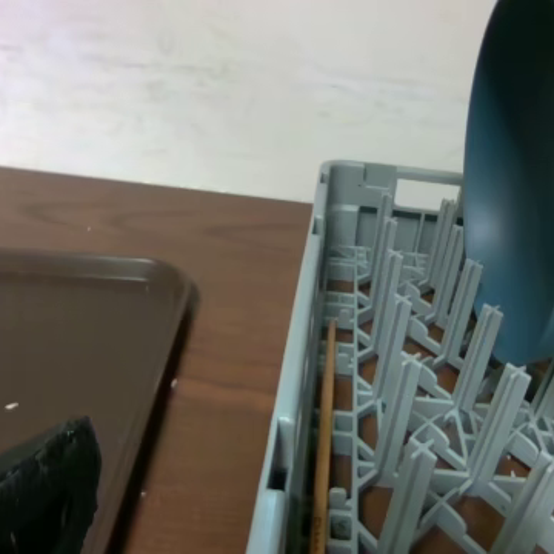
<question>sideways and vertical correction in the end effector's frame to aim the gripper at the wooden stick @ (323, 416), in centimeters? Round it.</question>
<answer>1 cm to the left, 13 cm down</answer>
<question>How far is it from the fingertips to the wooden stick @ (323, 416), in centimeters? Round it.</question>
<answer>~21 cm</answer>
